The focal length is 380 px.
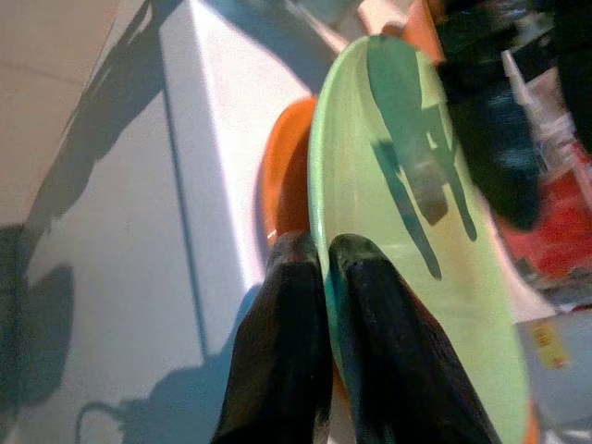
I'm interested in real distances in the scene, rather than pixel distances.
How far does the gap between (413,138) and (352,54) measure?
0.189ft

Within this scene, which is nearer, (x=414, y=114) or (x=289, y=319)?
(x=289, y=319)

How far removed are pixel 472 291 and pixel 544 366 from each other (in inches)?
3.46

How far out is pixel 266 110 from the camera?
0.180 metres

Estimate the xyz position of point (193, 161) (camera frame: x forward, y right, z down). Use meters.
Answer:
(0.172, -0.047, -0.026)

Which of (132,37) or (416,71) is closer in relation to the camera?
(416,71)

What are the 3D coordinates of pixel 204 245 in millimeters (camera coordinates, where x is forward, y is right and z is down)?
(160, -39, 12)

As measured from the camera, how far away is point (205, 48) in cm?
17.7

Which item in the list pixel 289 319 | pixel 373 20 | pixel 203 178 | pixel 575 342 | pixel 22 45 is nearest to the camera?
pixel 289 319

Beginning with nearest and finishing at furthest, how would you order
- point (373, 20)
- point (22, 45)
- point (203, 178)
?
point (203, 178), point (373, 20), point (22, 45)

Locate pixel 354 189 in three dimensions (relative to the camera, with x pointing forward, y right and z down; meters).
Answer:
(0.160, 0.025, -0.012)

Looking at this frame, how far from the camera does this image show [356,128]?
0.167 metres

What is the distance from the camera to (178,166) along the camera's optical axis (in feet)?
0.622

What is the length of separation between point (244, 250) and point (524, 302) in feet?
1.149

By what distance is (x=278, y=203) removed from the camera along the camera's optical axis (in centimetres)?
15.4

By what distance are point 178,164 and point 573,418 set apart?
0.928ft

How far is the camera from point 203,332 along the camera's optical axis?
15.9 cm

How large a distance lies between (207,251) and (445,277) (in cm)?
12.4

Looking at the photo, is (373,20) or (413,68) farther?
(373,20)

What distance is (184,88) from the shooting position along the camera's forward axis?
7.18 inches

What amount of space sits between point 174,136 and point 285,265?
0.472ft

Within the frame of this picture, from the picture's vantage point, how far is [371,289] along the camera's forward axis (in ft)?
0.228

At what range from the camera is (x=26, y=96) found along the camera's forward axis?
0.838m
